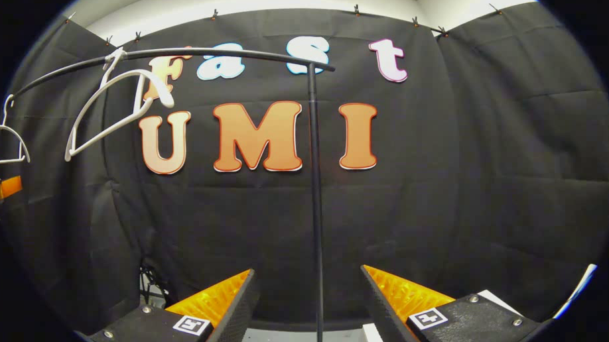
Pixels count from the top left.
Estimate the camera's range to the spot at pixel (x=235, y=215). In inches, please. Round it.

35 in.

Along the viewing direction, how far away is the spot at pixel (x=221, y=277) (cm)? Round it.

87 cm.

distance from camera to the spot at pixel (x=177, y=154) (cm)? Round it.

88 cm.

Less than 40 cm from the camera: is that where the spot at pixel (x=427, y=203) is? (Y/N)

N.

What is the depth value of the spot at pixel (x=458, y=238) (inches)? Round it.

36 in.

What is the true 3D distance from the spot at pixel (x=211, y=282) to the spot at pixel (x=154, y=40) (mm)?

1770 mm.

